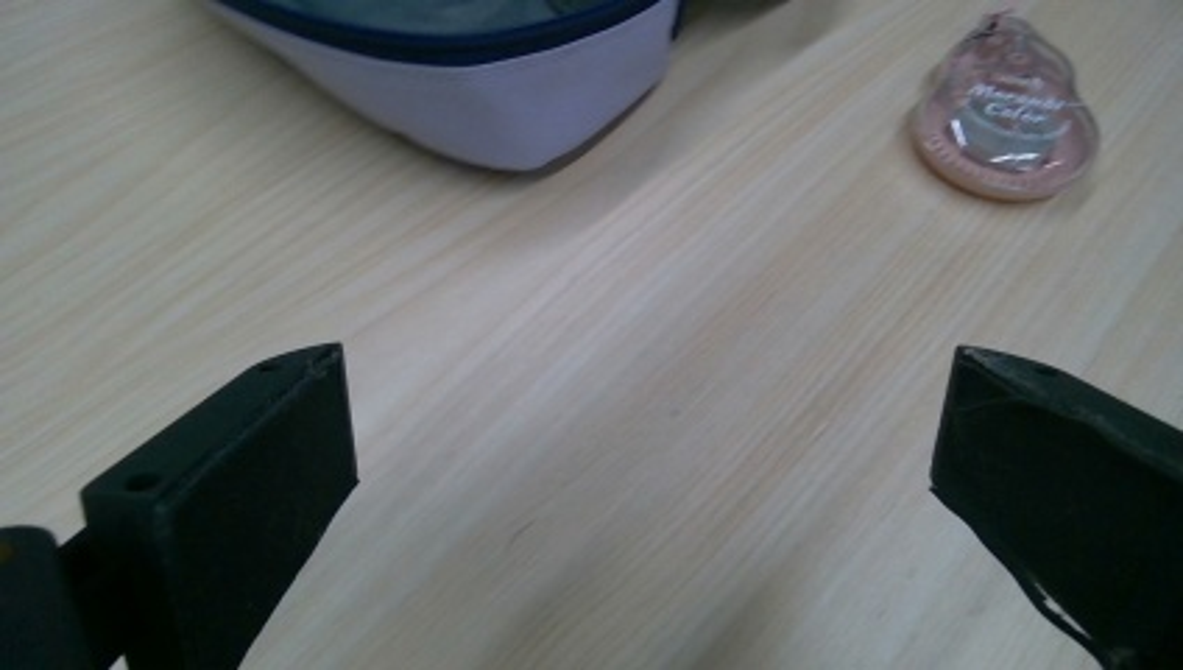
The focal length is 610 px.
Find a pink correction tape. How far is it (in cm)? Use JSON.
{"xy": [1003, 132], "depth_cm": 18.9}
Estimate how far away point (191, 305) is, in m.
0.175
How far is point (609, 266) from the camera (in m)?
0.179
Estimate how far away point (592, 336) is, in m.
0.167
